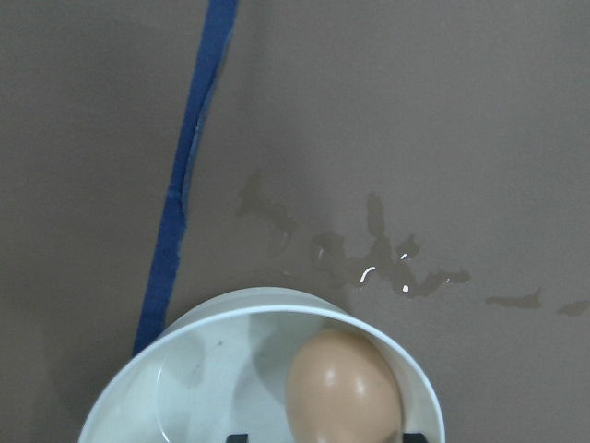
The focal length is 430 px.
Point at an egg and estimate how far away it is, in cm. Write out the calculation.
Location: (341, 388)
Edges: (286, 385), (397, 385)
Apparent span = 397 − 286 = 111 px
True span ≈ 4.2 cm
Depth = focal length × true span / apparent span = 430 × 4.2 / 111 = 16.3 cm
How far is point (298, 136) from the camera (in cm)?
16.7
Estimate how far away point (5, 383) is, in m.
0.17
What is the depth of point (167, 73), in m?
0.15
